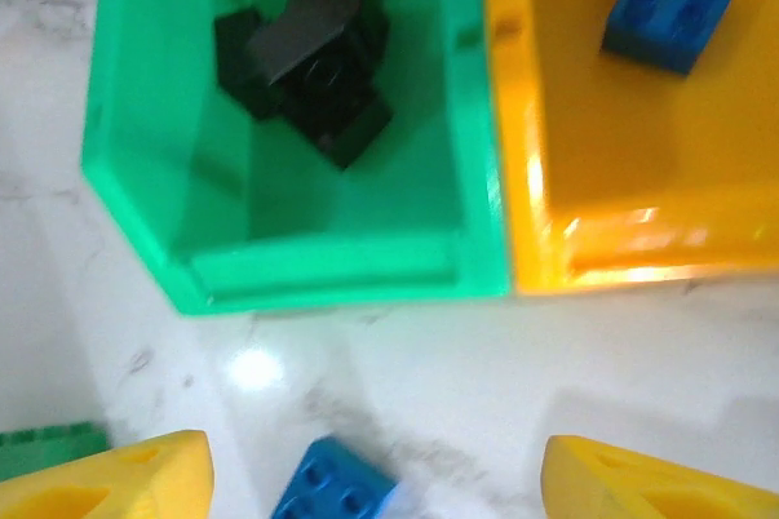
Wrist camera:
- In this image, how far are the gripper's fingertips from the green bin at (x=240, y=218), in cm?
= 14.2
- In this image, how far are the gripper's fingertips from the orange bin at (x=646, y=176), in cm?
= 14.0
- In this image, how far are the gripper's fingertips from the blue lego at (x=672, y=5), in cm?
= 17.0
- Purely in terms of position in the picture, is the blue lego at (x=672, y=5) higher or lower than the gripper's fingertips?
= higher
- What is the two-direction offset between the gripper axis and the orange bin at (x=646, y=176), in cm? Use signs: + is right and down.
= (9.2, -2.7)
